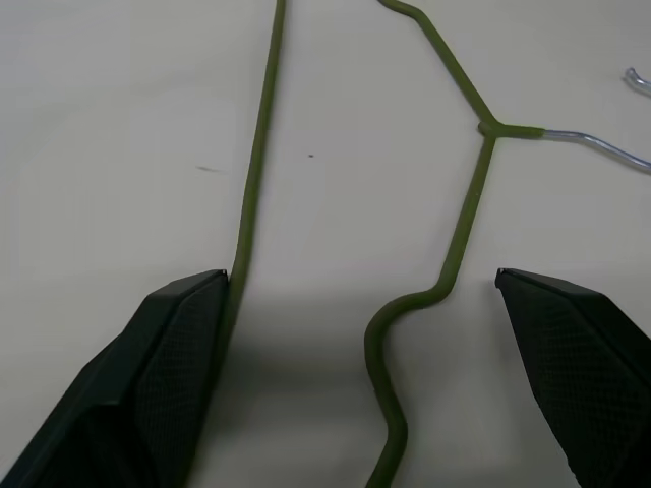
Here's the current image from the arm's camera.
greater camera distance (the point at (401, 371), the point at (456, 231)):
the point at (456, 231)
point-to-point distance the point at (497, 163)–the point at (629, 172):
5 centimeters
the point at (500, 283) observed depth:
10 centimeters
estimated depth of the point at (351, 234):
12 centimeters
range to the point at (629, 172):
15 centimeters
the point at (314, 309) distance to camera:
11 centimeters
the point at (497, 163) z-depth:
14 centimeters
